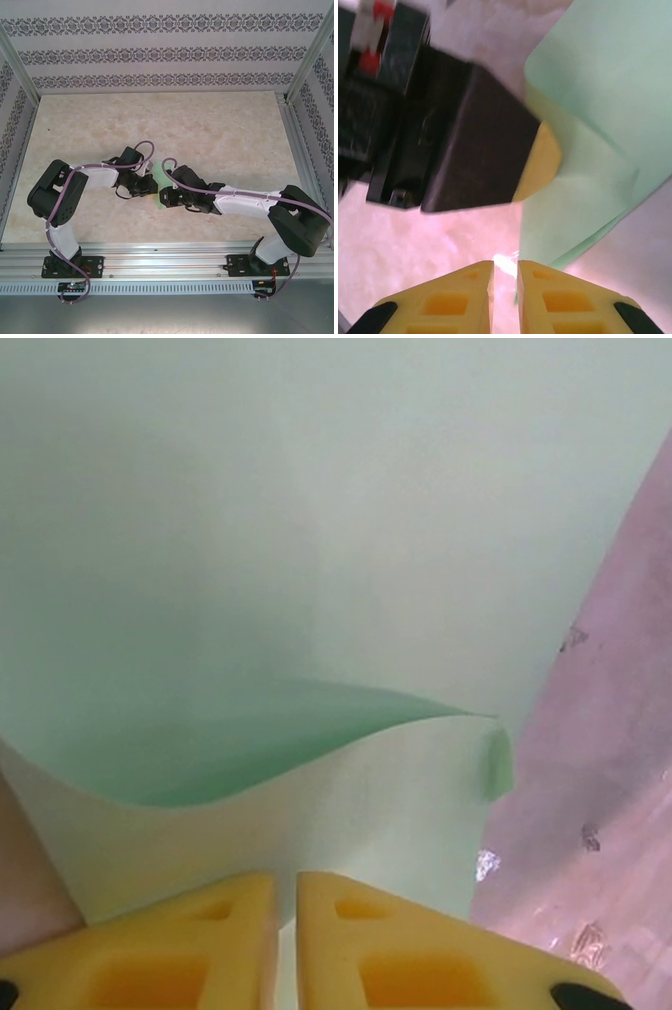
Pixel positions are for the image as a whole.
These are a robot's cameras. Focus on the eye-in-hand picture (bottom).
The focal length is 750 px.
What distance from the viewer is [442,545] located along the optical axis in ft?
0.316

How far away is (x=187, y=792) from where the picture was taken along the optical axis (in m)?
0.079

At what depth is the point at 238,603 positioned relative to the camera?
0.248 ft

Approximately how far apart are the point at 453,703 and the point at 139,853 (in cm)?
5.2

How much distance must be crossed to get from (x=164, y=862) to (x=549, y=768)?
0.278ft

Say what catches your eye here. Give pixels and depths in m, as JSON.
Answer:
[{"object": "sheet", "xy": [251, 456], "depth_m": 0.071}]

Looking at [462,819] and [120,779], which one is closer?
[120,779]

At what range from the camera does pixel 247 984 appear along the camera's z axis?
66mm

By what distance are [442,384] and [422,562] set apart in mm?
21

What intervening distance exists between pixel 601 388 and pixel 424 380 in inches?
1.55

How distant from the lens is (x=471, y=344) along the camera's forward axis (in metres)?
0.087

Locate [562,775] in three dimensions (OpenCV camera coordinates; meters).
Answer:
(0.043, 0.019, 0.147)

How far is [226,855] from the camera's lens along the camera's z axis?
85 mm

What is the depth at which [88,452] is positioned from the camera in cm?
5.9

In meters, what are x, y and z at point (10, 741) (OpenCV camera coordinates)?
(-0.028, 0.006, 0.063)

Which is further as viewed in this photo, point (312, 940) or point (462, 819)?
point (462, 819)

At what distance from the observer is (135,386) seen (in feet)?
0.196

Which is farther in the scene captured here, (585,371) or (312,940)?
(585,371)
